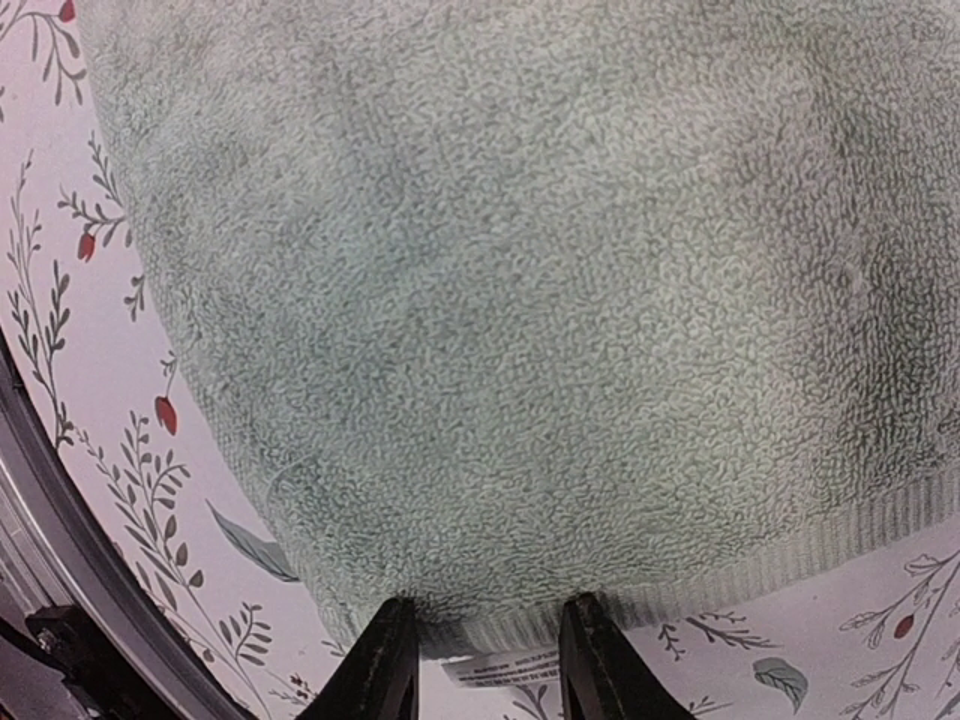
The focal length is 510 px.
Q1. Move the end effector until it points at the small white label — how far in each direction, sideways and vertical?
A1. Shift it 0.3 inches to the right and 0.8 inches down.

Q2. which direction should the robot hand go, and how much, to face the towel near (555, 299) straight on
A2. Adjust 0.4 inches to the right and 2.5 inches up.

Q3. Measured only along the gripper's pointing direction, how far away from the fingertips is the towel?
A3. I'd say 0.4 inches.

